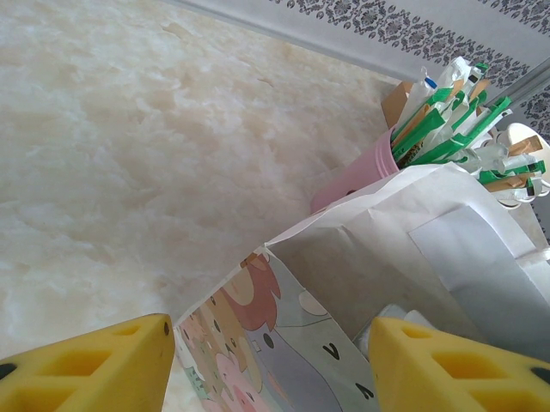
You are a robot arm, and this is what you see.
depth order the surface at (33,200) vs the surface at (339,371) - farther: the surface at (33,200)
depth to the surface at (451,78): 28.7 cm
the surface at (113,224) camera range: 34.9 cm
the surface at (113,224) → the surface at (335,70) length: 48.2 cm
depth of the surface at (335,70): 62.6 cm
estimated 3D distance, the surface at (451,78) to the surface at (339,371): 27.1 cm
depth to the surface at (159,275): 34.6 cm
